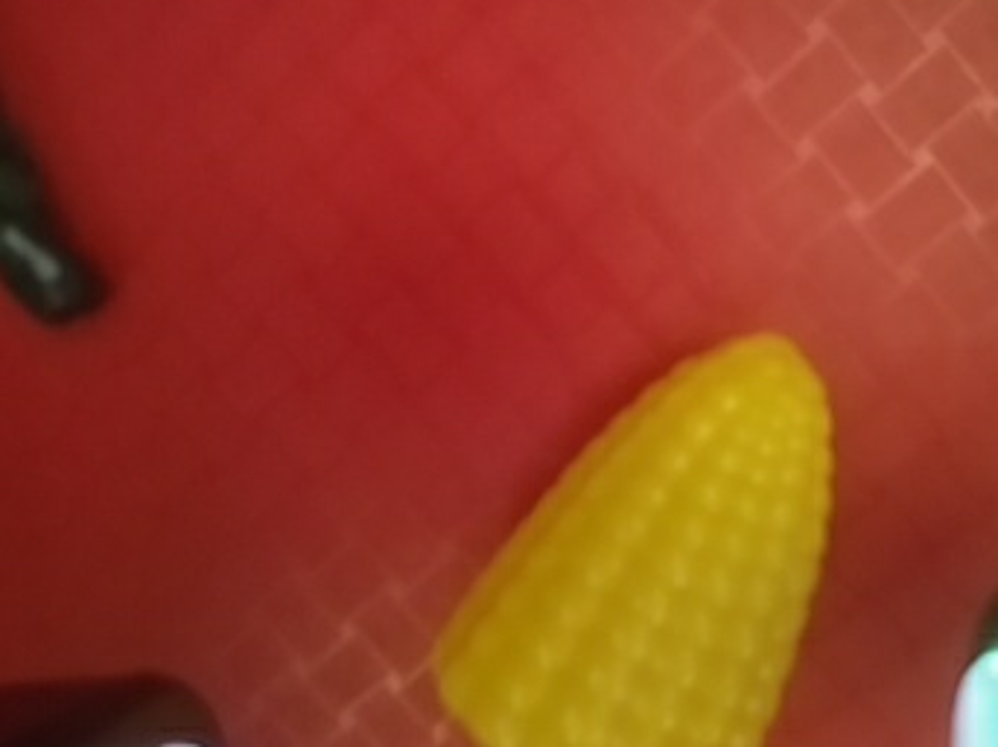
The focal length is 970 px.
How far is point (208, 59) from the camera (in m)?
0.101
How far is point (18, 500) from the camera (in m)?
0.112
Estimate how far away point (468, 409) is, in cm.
10.5
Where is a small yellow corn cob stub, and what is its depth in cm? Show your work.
Pixel: (652, 587)
Endpoints: (539, 505), (800, 635)
Size in pixels = √((800 - 539)² + (635 - 505)²) = 292 px
True size ≈ 2.6 cm
Distance = focal length × true size / size in pixels = 970 × 2.6 / 292 = 8.6 cm
